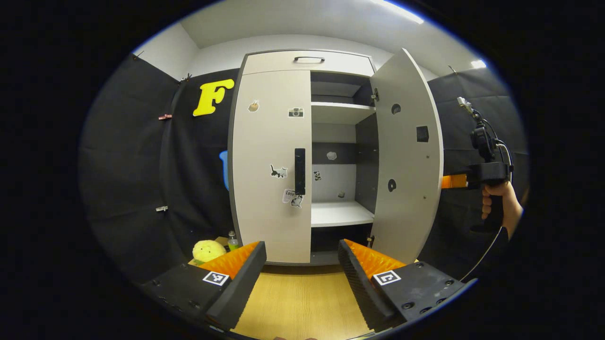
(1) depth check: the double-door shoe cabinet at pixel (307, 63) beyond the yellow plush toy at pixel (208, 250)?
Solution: no
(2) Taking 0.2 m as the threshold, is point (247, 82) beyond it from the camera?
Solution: yes
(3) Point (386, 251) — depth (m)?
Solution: 0.348 m
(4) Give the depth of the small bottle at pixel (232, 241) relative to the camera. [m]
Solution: 0.582 m
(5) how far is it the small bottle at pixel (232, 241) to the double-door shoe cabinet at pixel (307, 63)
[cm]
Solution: 88.1 cm
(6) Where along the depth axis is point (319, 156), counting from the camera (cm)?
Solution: 70.3 cm
